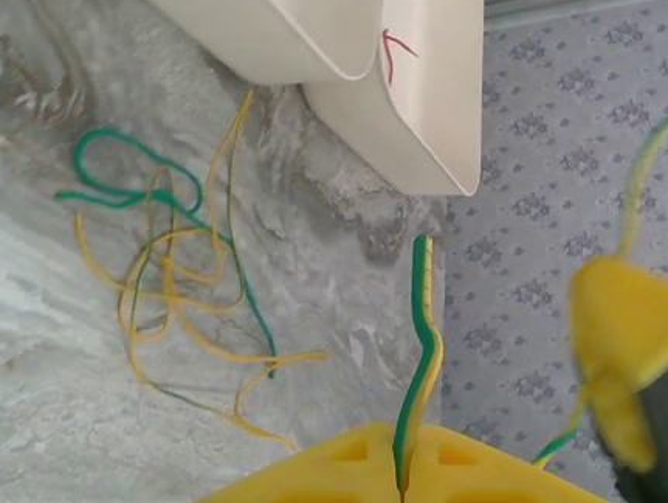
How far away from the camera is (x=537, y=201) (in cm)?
78.3

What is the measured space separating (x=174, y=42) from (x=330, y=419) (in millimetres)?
297

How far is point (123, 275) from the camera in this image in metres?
0.310

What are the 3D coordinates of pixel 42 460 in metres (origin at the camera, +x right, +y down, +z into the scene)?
(-0.122, 0.087, 0.269)

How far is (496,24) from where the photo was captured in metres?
0.861

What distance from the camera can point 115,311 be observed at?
306 mm

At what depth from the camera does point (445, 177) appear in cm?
53.8

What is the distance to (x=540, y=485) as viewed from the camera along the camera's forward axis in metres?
0.070

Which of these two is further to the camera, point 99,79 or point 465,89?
point 465,89

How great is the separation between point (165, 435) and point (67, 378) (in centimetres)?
7.0

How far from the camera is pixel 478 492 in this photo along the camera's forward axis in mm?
70

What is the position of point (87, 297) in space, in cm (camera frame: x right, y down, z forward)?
(-11.3, 2.1, 29.2)

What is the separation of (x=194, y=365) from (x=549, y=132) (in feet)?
2.026

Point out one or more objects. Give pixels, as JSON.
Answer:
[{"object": "green-and-yellow cable", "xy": [420, 354]}]

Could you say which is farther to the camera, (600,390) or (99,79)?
(99,79)

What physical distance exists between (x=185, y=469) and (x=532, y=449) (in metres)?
0.508

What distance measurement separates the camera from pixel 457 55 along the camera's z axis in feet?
2.166

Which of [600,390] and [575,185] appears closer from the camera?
[600,390]
